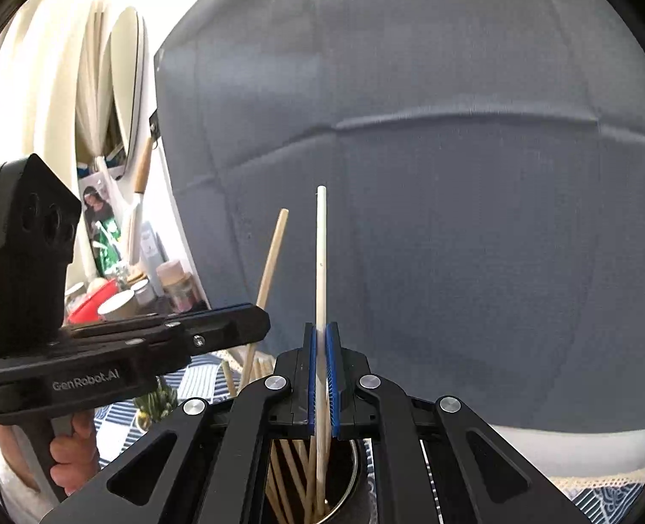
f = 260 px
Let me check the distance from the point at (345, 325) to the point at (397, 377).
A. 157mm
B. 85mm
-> B
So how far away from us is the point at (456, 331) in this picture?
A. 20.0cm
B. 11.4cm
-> A
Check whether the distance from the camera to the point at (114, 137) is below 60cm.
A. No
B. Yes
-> A
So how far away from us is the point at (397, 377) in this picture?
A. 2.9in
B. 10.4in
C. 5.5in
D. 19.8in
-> B
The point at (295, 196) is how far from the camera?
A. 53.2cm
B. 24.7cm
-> B
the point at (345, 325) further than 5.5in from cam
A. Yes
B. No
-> A
